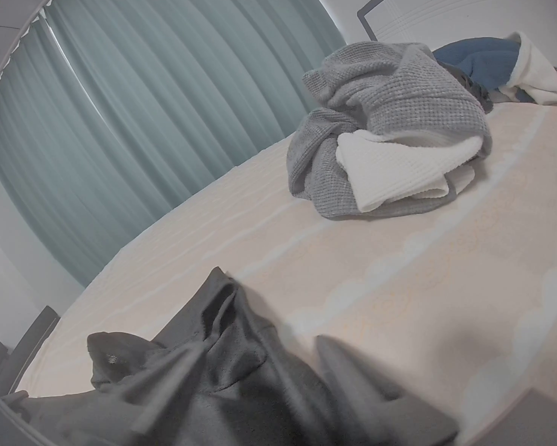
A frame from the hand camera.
the surface at [139, 232] or the surface at [363, 118] farther away: surface at [139, 232]
the surface at [303, 171] or the surface at [380, 208] farther away: surface at [303, 171]
the surface at [277, 213] or the surface at [406, 260] farther away: surface at [277, 213]
real distance the surface at [390, 211] to the surface at [303, 171] (centimetres): 11.9
est. distance the surface at [363, 118] to the surface at [277, 213] (centimetres): 13.6
estimated depth of the surface at [390, 211] (centimetres): 13.3
